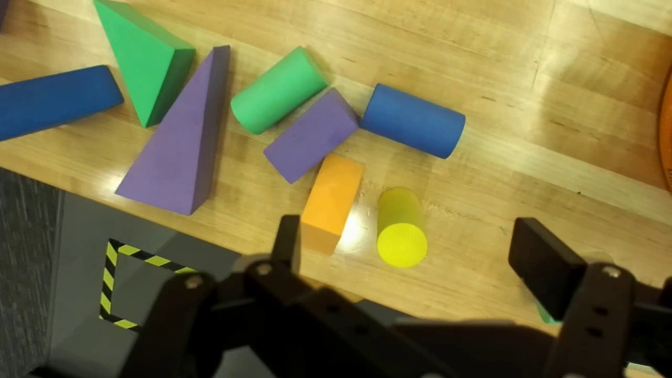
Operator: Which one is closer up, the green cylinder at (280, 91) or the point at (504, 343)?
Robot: point at (504, 343)
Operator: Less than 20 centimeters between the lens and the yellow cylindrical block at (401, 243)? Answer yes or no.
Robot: No.
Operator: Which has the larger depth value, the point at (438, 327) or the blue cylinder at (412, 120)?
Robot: blue cylinder at (412, 120)
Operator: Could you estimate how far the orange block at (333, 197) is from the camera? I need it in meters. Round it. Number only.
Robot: 0.32
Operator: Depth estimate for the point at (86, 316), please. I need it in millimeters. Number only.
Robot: 1756
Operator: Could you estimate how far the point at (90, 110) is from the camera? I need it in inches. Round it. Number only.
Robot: 13
